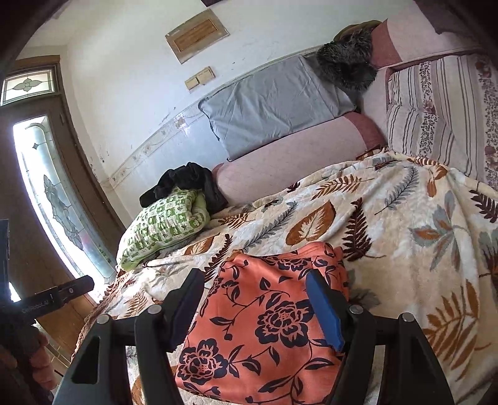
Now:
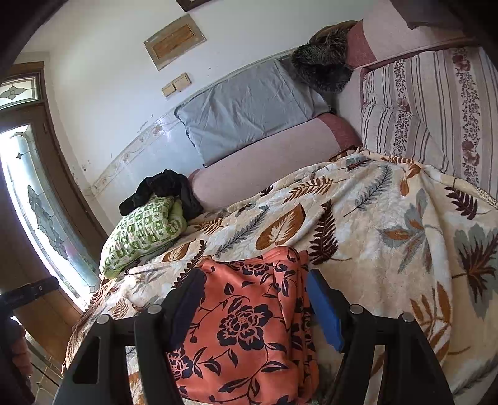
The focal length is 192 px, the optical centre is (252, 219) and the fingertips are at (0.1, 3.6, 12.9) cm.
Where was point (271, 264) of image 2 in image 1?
[309, 259]
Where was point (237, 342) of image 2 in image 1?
[279, 339]
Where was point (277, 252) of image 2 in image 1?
[313, 248]
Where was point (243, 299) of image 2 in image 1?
[282, 294]
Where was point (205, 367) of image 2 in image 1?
[243, 366]
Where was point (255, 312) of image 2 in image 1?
[298, 308]
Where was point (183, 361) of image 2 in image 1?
[216, 360]
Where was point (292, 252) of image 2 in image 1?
[329, 247]
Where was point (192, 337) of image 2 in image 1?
[227, 334]
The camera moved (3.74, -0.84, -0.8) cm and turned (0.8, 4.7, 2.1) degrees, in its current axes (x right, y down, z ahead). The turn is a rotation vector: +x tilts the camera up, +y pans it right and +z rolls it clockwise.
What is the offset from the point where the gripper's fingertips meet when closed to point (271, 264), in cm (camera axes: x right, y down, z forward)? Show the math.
Match in image 1: (309, 259)
Lens distortion: too large to triangulate
Depth by eye ~ 30.0 cm
Right of the camera = (x - centre x) * depth / focal length = (271 - 252) * 30.0 / 192 = 3.0 cm
Down from the camera = (y - centre y) * depth / focal length = (264 - 219) * 30.0 / 192 = 7.0 cm
Offset = (right, down, depth) - fingertips = (3.0, 7.0, 30.0) - (0.1, 3.6, 12.9) = (2.9, 3.4, 17.1) cm
Between the fingers? no
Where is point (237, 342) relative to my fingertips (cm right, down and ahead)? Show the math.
Match in image 1: (279, 339)
Lens distortion: too large to triangulate
Depth by eye ~ 19.0 cm
Right of the camera ~ -1.8 cm
Down from the camera ~ 14.3 cm
Offset = (right, down, depth) - fingertips = (-1.8, 14.3, 19.0) - (0.1, 3.6, 12.9) = (-1.9, 10.7, 6.1) cm
Between the fingers? no
